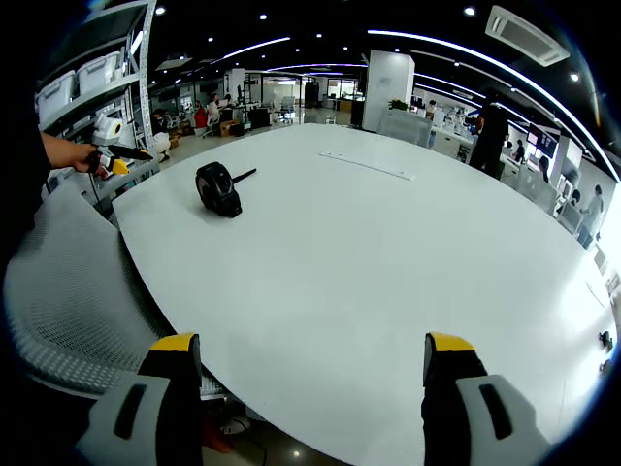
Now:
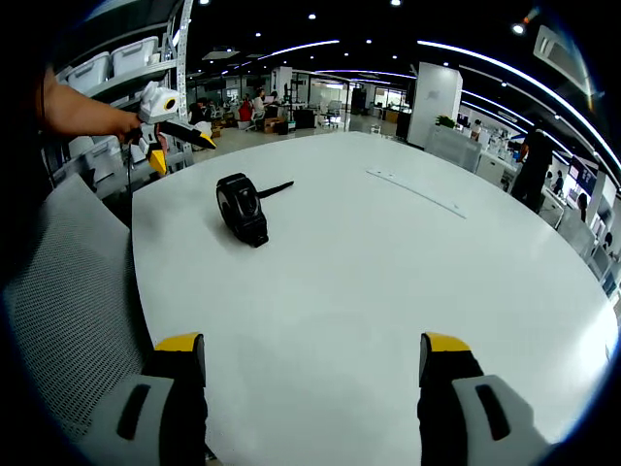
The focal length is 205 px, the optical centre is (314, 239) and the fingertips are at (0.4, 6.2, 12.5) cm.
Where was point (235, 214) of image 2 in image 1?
[214, 192]
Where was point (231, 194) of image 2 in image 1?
[210, 177]
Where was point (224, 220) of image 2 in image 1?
[203, 202]
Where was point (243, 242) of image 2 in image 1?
[220, 215]
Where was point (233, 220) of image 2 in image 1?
[212, 197]
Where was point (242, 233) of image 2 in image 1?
[220, 207]
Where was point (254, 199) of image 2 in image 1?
[228, 180]
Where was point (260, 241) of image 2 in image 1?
[236, 213]
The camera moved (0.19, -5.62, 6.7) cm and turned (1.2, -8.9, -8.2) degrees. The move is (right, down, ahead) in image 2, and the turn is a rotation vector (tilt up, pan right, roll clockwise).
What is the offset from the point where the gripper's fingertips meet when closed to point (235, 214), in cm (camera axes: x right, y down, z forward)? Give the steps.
Match in image 1: (214, 192)
Lens distortion: too large to triangulate
Estimated depth ≈ 25.7 cm
Right of the camera ≈ -10.5 cm
Down from the camera ≈ -3.4 cm
From the fingertips = (right, down, depth) − fingertips = (-10.5, -3.4, 25.7) − (0.4, 6.2, 12.5) = (-10.9, -9.6, 13.2) cm
Between the fingers? no
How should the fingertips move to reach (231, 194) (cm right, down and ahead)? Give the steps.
Match in image 1: (210, 177)
Lens distortion: too large to triangulate
Estimated depth ≈ 25.0 cm
Right of the camera ≈ -10.9 cm
Down from the camera ≈ -5.9 cm
From the fingertips = (right, down, depth) − fingertips = (-10.9, -5.9, 25.0) − (0.4, 6.2, 12.5) = (-11.3, -12.1, 12.5) cm
Between the fingers? no
